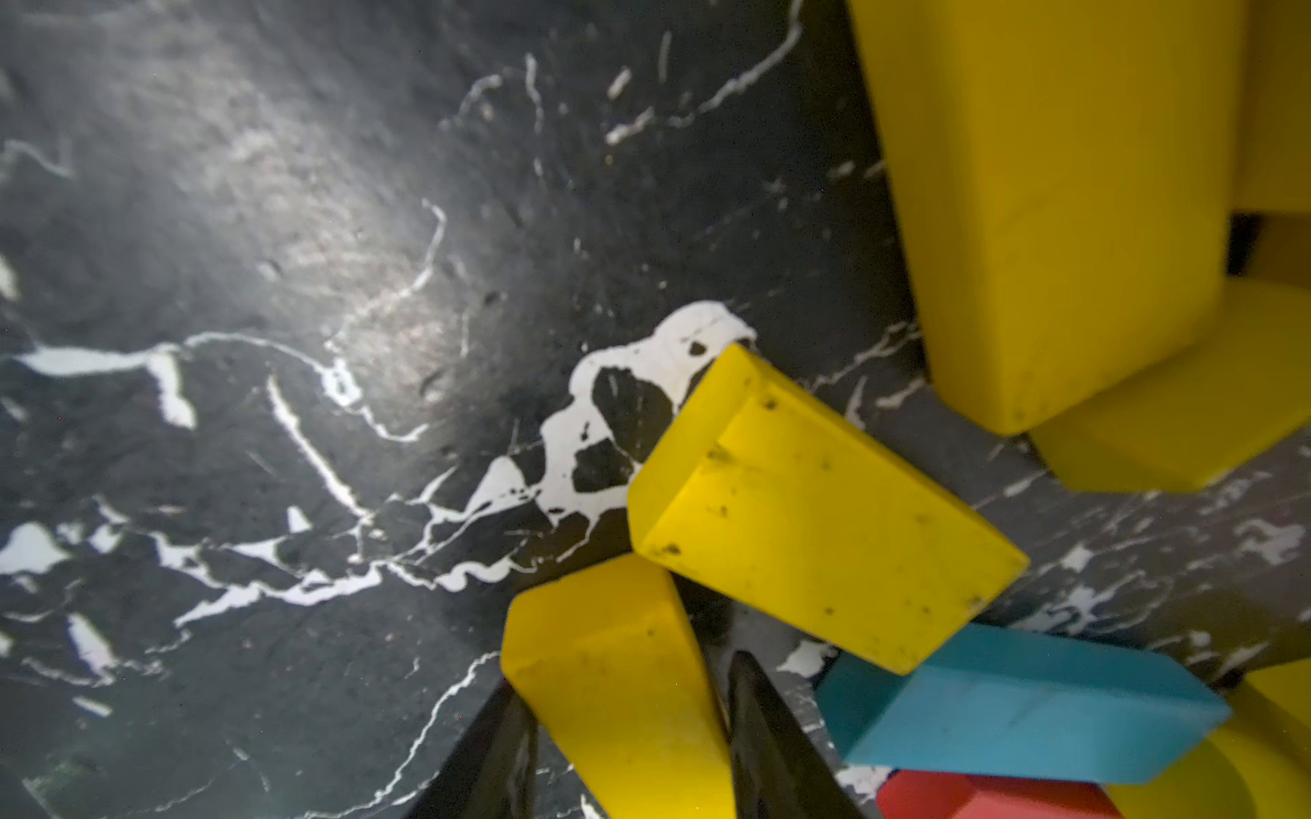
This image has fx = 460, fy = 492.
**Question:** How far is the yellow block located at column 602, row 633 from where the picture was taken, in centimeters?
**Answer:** Maybe 7.2 centimeters.

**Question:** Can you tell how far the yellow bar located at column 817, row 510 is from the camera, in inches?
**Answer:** Maybe 2.5 inches.

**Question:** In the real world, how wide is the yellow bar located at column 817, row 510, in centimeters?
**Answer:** Maybe 3.0 centimeters.

